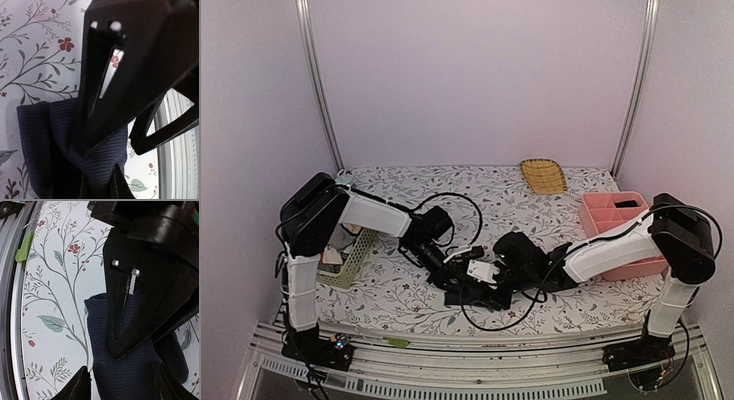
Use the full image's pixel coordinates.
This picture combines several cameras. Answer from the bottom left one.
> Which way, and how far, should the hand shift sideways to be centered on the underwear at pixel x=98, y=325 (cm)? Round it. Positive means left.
2
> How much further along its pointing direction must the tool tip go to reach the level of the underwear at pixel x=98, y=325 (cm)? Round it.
3
